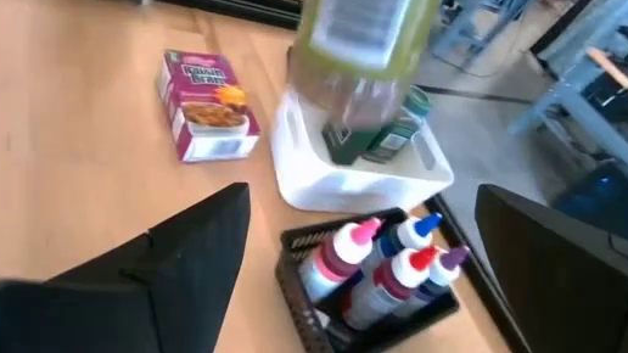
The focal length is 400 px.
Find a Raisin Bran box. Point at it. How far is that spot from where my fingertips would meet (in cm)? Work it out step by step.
Where the fingertips would meet: pixel (368, 201), depth ~ 10.9 cm
Raisin Bran box: pixel (214, 125), depth ~ 38.3 cm
Forward = object depth - fingertip depth = 38.3 - 10.9 = 27.4 cm
Right of the fingertips ~ -12.2 cm
Down from the fingertips ~ -2.6 cm
Distance = sqrt(forward**2 + right**2 + down**2) = sqrt(27.4**2 + (-12.2)**2 + (-2.6)**2) = 30.1 cm
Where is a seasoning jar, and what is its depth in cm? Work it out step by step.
Location: (398, 132)
Edge pixels: (376, 161), (426, 93)
Span in the image = sqrt((426 - 376)**2 + (161 - 93)**2) = 84 px
True span ~ 10.9 cm
Depth = focal length * true span / span in the image = 400 * 10.9 / 84 = 51.9 cm
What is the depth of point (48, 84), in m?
0.368
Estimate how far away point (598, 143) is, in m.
2.709
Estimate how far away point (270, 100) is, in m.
0.520
